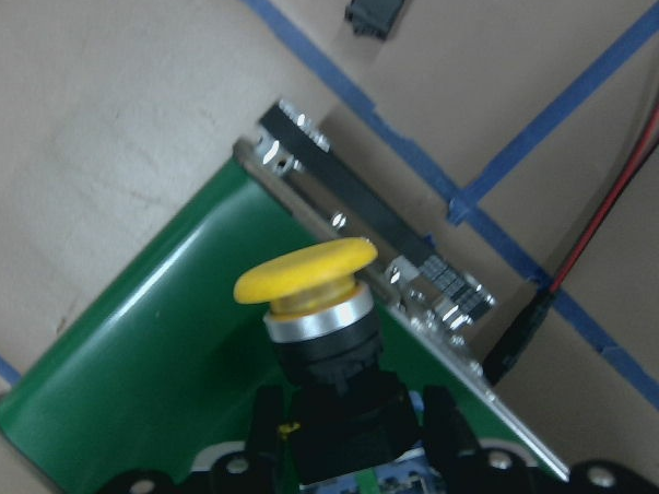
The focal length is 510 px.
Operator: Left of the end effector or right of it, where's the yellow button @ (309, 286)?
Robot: Left
